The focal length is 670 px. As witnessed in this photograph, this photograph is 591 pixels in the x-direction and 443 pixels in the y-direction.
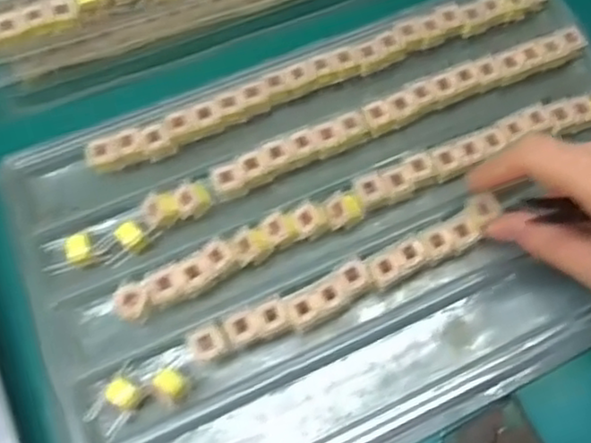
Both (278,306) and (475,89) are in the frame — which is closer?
(278,306)

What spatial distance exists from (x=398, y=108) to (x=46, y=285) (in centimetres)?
19.3

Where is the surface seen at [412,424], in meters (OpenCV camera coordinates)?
(0.056, 0.095, 0.318)

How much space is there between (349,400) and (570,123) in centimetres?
18.0

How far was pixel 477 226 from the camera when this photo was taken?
12.57 inches

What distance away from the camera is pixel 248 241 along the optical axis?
0.332 m

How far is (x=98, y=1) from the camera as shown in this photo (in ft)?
1.191

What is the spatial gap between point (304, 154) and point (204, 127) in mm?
55

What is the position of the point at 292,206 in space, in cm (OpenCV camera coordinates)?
(0.0, -0.8, 33.4)

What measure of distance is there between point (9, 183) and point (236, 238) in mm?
124

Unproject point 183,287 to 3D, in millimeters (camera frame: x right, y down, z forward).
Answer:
(-50, 30, 329)

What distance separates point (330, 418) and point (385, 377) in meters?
0.031

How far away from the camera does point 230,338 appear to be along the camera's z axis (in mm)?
316

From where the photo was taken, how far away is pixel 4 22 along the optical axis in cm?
36.3

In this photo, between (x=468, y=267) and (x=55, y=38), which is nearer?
(x=468, y=267)

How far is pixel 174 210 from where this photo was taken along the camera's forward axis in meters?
0.347

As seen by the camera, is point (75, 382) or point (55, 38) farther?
point (55, 38)

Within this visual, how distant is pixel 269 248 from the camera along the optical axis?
0.332m

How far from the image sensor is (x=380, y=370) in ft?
1.060

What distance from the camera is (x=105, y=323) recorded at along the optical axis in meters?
0.349
